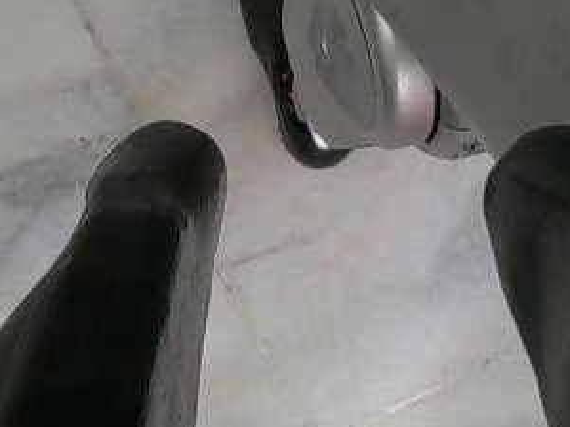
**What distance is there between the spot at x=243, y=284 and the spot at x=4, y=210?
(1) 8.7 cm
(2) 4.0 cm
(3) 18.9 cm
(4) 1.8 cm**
3

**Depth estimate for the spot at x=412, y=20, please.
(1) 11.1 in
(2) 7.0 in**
2

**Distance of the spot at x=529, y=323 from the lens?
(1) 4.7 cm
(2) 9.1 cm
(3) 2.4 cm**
2

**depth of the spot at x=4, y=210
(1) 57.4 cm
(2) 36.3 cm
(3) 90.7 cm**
1

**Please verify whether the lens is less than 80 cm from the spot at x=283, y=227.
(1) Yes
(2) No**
1

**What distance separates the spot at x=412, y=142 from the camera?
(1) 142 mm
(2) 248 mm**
2

